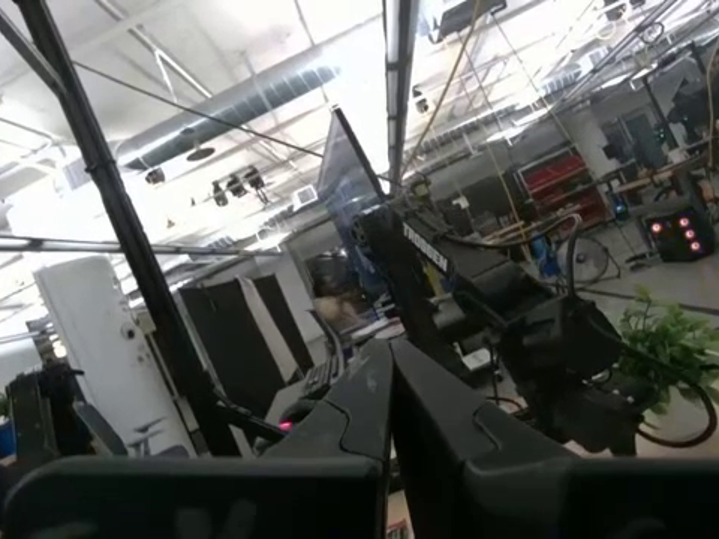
The point at (643, 30) appears at a camera distance of 13.7 feet.
The camera sees the point at (146, 271) at a depth of 2.4 feet.
The depth at the point at (574, 134) is 14.4 feet.
The depth at the point at (252, 30) is 10.6 feet.
Taking depth into account, the point at (424, 172) and the point at (252, 30) are 6.3 feet apart.
From the lens, the point at (698, 348) is about 1.8 feet away.
The distance from the camera to the point at (424, 172) is 14.6 feet.
